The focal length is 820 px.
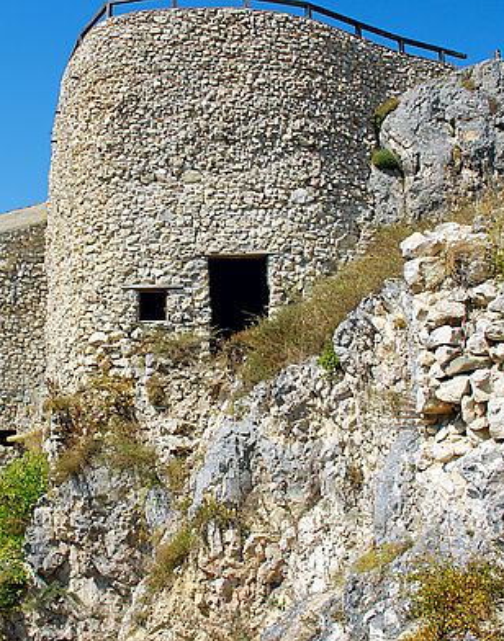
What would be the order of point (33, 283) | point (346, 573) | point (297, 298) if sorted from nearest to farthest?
point (346, 573) → point (297, 298) → point (33, 283)

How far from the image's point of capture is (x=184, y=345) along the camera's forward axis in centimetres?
1308

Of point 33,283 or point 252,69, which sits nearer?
point 252,69

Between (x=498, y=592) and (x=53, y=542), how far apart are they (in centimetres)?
855

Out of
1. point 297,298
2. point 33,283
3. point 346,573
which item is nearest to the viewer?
point 346,573

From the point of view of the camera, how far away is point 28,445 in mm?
15262

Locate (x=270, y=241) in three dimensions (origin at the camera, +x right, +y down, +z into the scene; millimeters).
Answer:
(305, -1289, 13309)

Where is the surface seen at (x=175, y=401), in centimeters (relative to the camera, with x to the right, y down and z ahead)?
(-120, 127, 1302)

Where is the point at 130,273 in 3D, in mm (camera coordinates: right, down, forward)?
(-1965, -756, 13260)

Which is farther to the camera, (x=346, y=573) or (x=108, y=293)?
(x=108, y=293)

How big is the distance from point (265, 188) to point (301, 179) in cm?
67

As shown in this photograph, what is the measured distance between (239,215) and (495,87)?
4.87 m

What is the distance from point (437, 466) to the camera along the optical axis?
765 cm

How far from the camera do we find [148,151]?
44.0 ft

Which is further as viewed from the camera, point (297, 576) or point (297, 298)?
point (297, 298)

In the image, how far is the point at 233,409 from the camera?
12.0 metres

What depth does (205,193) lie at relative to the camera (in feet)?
43.5

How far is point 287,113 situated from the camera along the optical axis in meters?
13.6

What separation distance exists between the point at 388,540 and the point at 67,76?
35.1 feet

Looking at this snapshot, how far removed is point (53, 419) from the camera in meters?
13.5

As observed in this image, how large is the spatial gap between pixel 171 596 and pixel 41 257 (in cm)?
790

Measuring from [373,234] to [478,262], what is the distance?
19.4ft

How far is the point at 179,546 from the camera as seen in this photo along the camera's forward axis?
37.0 ft
